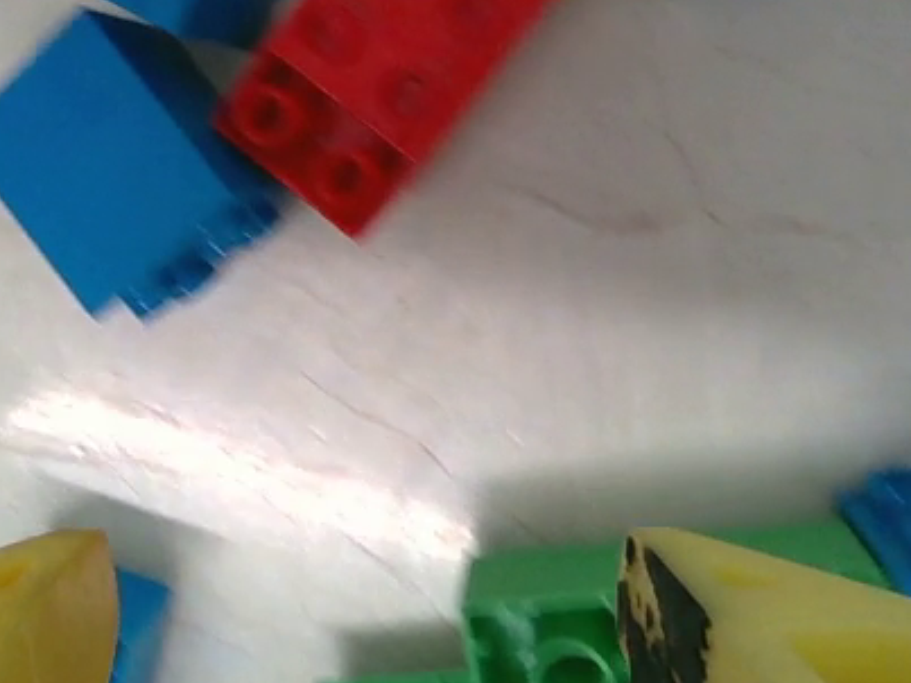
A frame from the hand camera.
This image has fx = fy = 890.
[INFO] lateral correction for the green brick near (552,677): right
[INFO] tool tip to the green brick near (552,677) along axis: 1.2 inches
